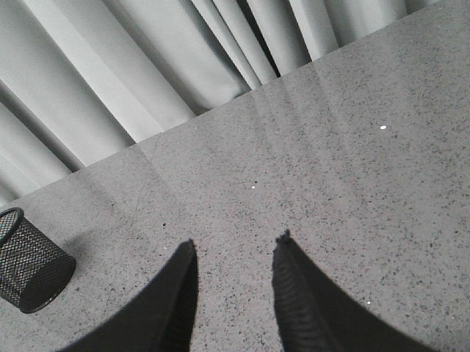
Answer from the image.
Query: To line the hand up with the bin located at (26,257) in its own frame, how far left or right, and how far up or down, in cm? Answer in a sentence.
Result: The in-plane displacement from the gripper axis to the bin located at (26,257) amounts to 24.4 cm to the left and 17.5 cm down.
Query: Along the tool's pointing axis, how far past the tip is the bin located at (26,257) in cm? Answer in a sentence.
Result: Along the tool axis, the bin located at (26,257) sits beyond the tool tip by 26.5 cm.
